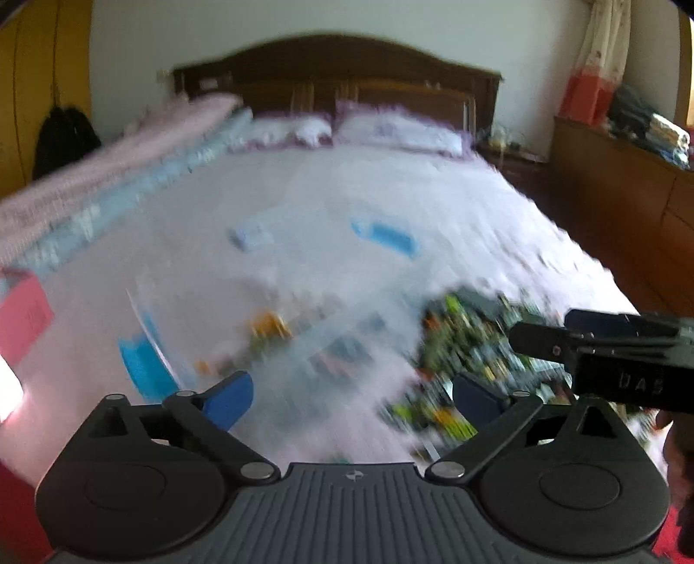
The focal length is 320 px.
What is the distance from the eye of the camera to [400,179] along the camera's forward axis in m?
1.01

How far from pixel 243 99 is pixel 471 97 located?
54.02 inches

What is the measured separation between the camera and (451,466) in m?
0.06

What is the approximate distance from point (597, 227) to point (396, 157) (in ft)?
3.67

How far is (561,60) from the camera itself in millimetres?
1381

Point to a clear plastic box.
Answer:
(277,339)

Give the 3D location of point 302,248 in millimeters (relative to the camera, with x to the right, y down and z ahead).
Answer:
(-97, -91, 589)

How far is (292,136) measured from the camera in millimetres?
1420

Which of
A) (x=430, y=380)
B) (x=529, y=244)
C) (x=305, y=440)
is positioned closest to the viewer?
(x=305, y=440)

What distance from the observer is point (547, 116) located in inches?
64.75

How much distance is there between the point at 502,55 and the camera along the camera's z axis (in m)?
1.45

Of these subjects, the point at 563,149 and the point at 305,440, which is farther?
the point at 563,149

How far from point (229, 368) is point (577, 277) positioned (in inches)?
26.26

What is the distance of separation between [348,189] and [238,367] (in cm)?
67.3

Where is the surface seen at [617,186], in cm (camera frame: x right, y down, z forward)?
(131.7, -56.0, 116.4)

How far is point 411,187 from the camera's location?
3.111 ft

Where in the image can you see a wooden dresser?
(629,195)

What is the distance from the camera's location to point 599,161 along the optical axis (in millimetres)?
1275

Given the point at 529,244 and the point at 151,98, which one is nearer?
the point at 529,244
